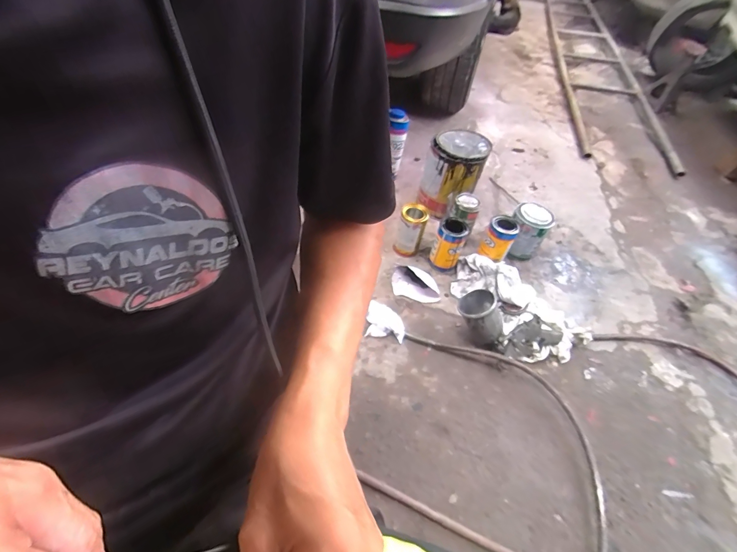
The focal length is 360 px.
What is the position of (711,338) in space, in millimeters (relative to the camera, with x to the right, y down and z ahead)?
(815, 150, 866)

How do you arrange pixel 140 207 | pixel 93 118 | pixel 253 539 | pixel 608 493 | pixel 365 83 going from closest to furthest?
1. pixel 93 118
2. pixel 140 207
3. pixel 253 539
4. pixel 365 83
5. pixel 608 493

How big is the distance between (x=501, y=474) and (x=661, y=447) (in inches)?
13.89

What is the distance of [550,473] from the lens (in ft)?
2.229

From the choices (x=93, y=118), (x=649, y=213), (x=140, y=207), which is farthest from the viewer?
(x=649, y=213)

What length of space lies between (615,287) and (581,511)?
0.590m

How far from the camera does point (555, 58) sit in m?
2.217

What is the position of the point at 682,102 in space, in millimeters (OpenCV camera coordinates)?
(1636, -905, 1902)

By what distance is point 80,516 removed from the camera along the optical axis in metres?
0.168

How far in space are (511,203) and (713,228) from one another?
685mm

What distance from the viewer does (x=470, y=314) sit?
0.753 meters

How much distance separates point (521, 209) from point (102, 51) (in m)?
0.972

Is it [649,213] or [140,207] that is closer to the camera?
[140,207]

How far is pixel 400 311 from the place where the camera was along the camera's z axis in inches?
34.52

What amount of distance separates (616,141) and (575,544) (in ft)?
5.135

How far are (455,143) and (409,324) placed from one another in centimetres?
53.0

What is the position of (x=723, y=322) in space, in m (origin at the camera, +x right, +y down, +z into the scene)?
(0.887, 0.117, 0.911)

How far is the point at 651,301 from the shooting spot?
3.119 feet

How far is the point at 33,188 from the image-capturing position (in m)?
0.142

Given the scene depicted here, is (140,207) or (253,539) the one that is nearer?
(140,207)

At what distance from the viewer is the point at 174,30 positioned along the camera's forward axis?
0.147 m

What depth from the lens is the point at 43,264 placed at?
0.157 meters

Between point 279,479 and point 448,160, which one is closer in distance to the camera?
point 279,479
